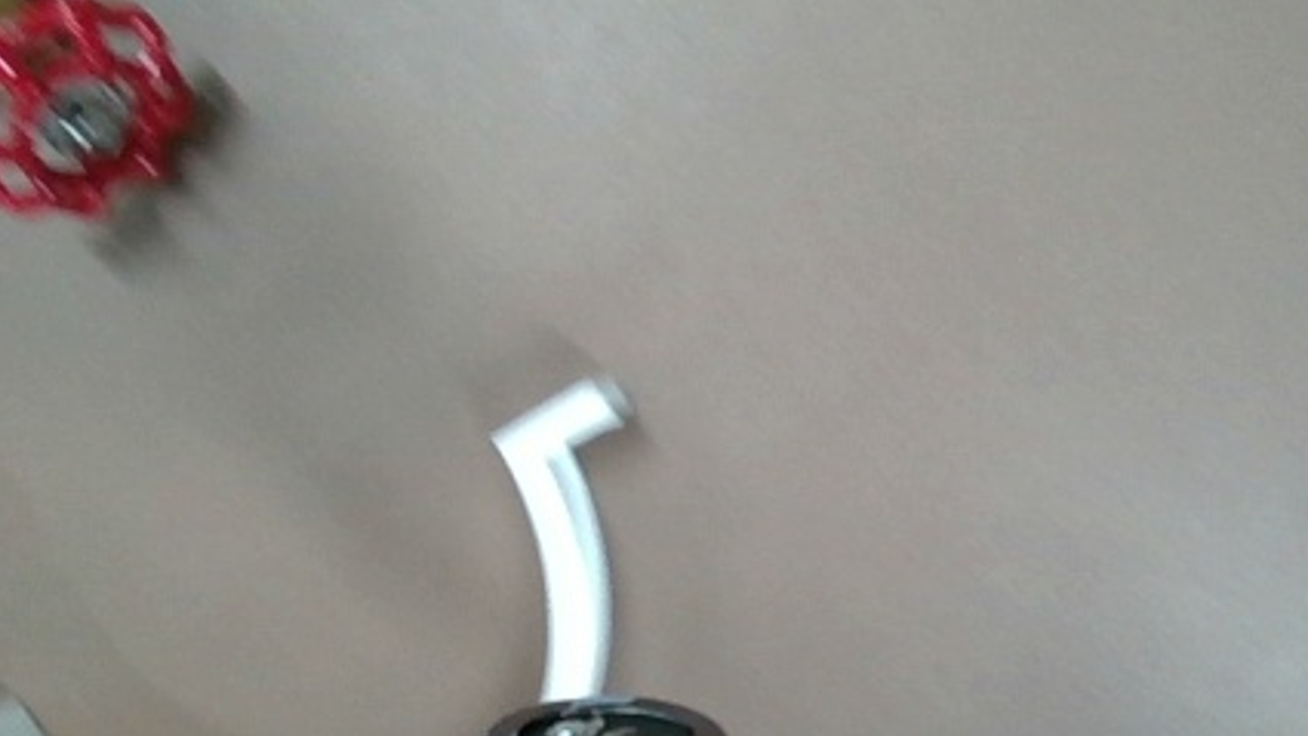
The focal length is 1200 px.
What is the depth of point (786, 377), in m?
0.28
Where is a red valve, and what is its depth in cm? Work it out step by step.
Location: (69, 100)
Opposite edges: (7, 20), (121, 180)
Size in the image = sqrt((121 - 7)^2 + (180 - 20)^2) = 196 px
Real size: about 4.0 cm
Depth = focal length * real size / size in the image = 1200 * 4.0 / 196 = 24.5 cm
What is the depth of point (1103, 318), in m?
0.27
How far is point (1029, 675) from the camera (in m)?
0.28
